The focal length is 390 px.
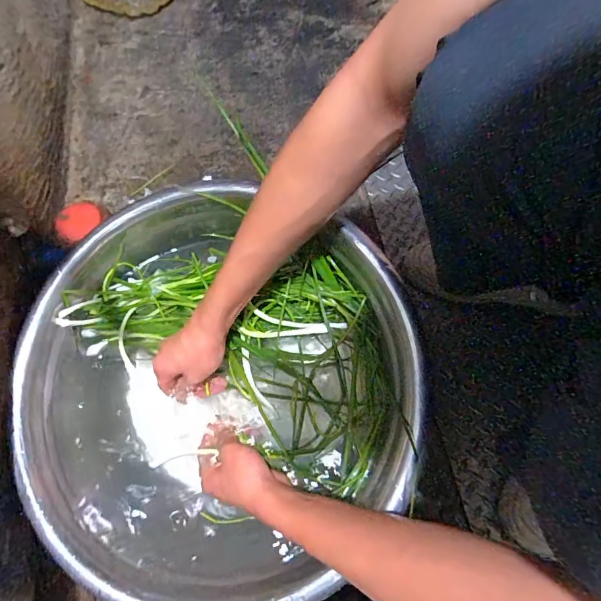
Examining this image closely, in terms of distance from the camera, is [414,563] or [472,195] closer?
[414,563]

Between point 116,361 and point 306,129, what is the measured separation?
38.3 centimetres

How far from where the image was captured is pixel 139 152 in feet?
2.367

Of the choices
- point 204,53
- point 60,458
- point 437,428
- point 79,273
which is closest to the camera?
point 437,428

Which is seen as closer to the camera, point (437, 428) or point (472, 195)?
point (472, 195)

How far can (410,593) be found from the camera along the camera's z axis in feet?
0.915

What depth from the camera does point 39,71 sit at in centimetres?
65.3

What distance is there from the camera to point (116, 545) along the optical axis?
417 mm

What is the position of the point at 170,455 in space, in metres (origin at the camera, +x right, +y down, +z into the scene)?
(-0.164, 0.193, 0.481)

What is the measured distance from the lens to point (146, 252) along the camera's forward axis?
54.8cm

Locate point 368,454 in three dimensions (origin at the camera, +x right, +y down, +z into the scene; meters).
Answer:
(0.077, 0.178, 0.461)

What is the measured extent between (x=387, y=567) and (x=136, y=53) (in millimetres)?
967

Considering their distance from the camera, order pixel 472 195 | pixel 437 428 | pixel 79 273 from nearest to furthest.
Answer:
pixel 472 195 → pixel 437 428 → pixel 79 273

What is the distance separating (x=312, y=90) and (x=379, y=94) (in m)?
0.545

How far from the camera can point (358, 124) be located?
1.055ft

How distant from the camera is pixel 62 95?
0.762 meters

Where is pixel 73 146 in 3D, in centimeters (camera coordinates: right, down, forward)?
(-43.0, -29.1, 71.9)

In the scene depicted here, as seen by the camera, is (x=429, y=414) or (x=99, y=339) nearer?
(x=429, y=414)

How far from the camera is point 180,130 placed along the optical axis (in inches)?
29.09

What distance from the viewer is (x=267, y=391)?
0.511 m

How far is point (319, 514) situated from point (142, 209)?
1.337 feet

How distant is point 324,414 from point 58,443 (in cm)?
32.5

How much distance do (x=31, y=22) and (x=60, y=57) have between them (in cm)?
10.5
